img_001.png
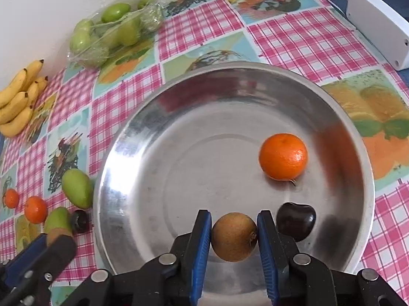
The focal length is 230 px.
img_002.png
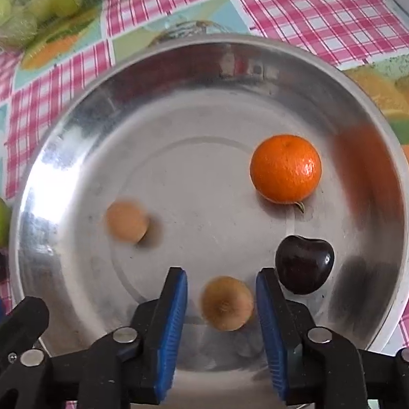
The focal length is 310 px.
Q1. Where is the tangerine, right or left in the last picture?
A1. right

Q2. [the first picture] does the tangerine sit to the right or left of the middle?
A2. right

